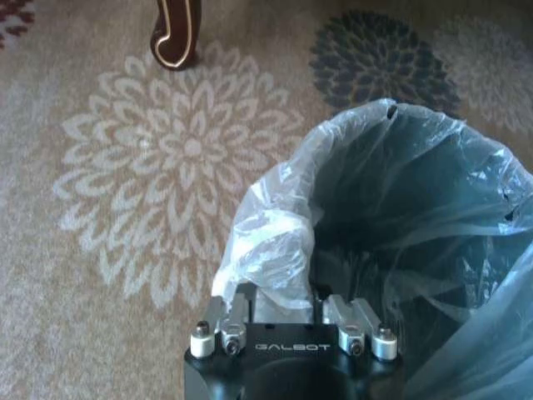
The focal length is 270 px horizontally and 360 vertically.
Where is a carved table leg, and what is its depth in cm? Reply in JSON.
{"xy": [175, 34], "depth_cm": 56.5}
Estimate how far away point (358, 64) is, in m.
0.705
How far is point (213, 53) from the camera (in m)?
0.653
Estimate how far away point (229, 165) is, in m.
0.544
